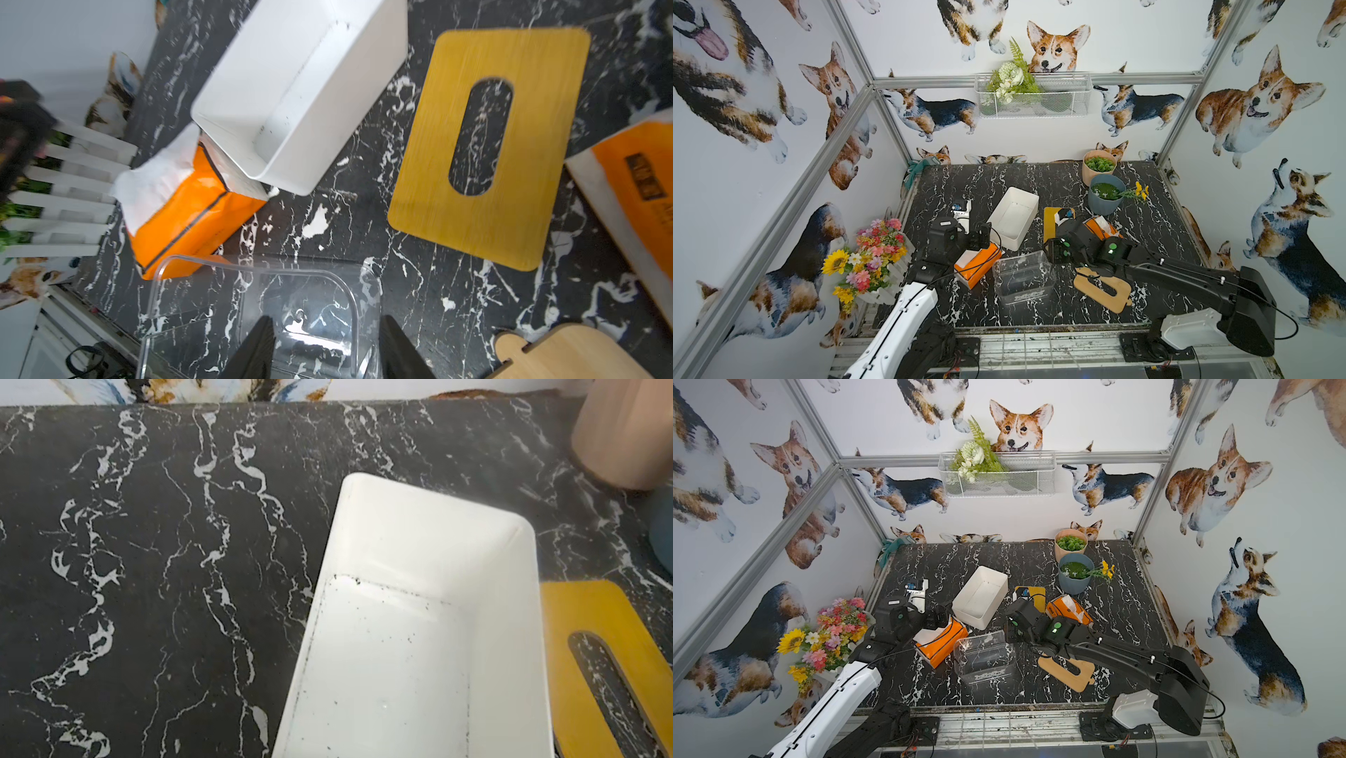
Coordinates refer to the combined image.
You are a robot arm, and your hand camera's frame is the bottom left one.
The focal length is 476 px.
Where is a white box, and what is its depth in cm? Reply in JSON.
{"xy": [509, 713], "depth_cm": 27.3}
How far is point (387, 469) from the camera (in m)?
0.473
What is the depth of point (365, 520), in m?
0.344
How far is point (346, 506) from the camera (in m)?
0.329
